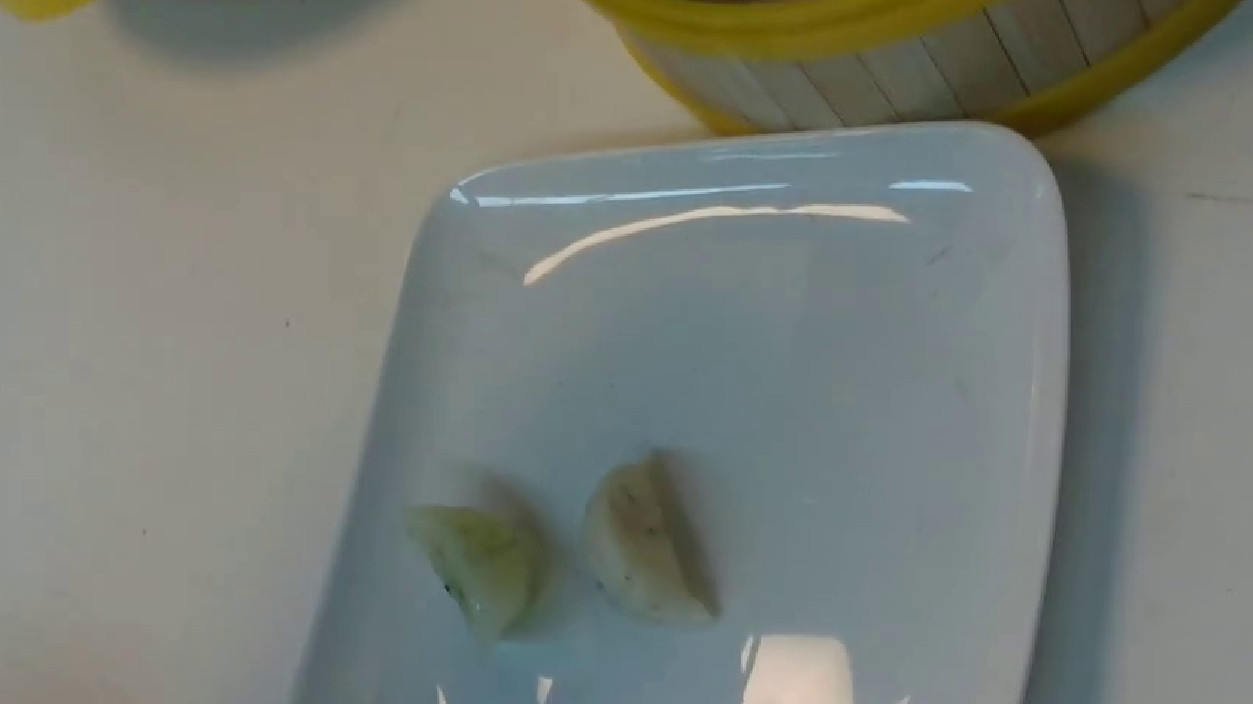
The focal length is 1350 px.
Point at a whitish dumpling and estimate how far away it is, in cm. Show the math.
Location: (642, 557)
Endpoints: (613, 469), (663, 624)
Size in the image = √((663 − 613)² + (624 − 469)²) = 163 px
True size ≈ 4.9 cm
Distance = focal length × true size ÷ size in the image = 1350 × 4.9 ÷ 163 = 40.6 cm
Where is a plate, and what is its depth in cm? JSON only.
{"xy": [767, 308], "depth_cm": 41.2}
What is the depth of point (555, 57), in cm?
49.6
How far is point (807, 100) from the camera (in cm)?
38.5
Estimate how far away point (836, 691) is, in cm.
36.9
